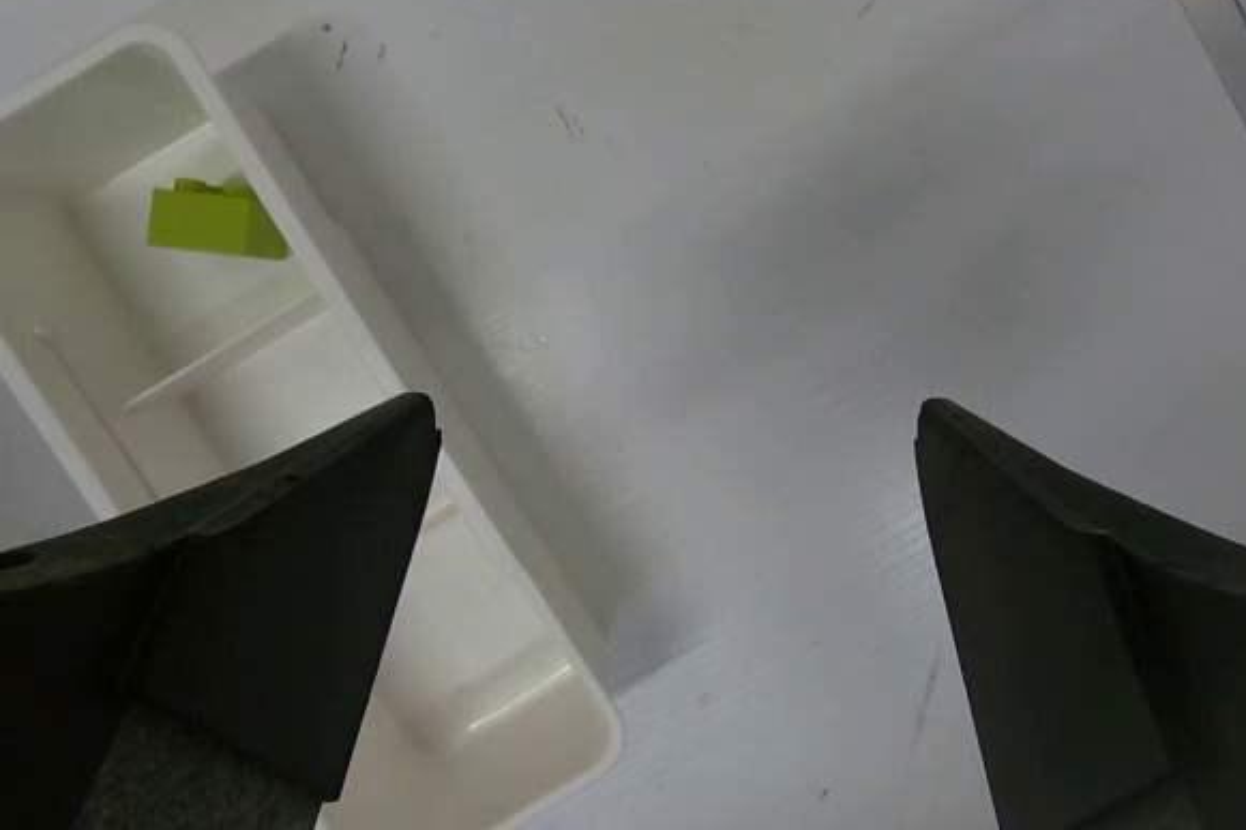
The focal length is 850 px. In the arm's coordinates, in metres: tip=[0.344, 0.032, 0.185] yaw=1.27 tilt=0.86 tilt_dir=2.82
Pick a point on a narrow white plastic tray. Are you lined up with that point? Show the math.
Narrow white plastic tray: at (164, 367)
Going straight down, the gripper lands at: (680, 354)
Error right in the image ≈ -0.188 m
Error up in the image ≈ -0.005 m
Image right, in the arm's axes = (cos(yaw), sin(yaw)) = (cos(1.27), sin(1.27)) = (0.296, 0.955)
Image up, in the arm's axes = (-sin(yaw), cos(yaw)) = (-0.955, 0.296)
Move = error right × image right + error up × image up = -0.188 × (0.296, 0.955) + (-0.005) × (-0.955, 0.296) = (-0.051, -0.181) m
New position = tip + move = (0.344, 0.032) + (-0.051, -0.181) = (0.293, -0.149) m
Distance to move = √((-0.051)² + (-0.181)²) = 0.188 m
Lined up (within 0.02 m)? 0.188 ≥ 0.02, so no
